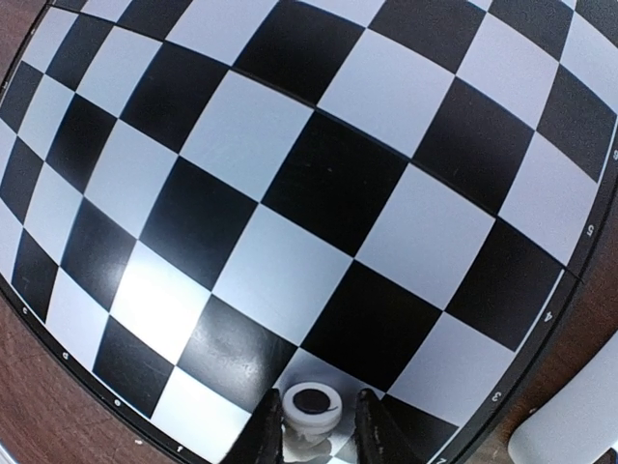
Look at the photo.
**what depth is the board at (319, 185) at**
Approx. 9.3 centimeters.

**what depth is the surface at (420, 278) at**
Approx. 9.0 centimeters.

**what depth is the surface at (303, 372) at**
Approx. 9.5 centimeters.

